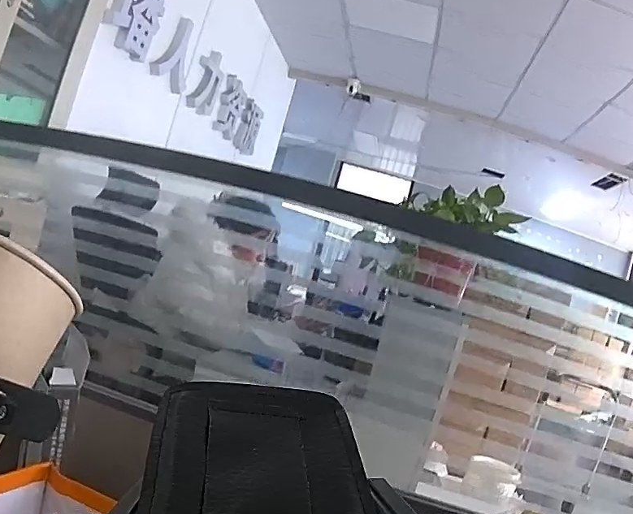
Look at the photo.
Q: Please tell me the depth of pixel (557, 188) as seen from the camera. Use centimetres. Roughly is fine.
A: It's roughly 494 cm from the lens.
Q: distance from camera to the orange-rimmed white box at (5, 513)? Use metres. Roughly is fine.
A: The orange-rimmed white box at (5, 513) sits about 0.33 m away.
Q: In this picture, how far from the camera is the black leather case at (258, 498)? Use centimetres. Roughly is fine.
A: 10 cm or so.
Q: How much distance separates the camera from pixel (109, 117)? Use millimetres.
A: The camera is 2421 mm from pixel (109, 117).
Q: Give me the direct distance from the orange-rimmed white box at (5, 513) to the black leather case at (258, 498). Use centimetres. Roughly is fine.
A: My estimate is 33 cm.
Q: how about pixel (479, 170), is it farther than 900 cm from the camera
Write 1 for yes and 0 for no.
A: 0
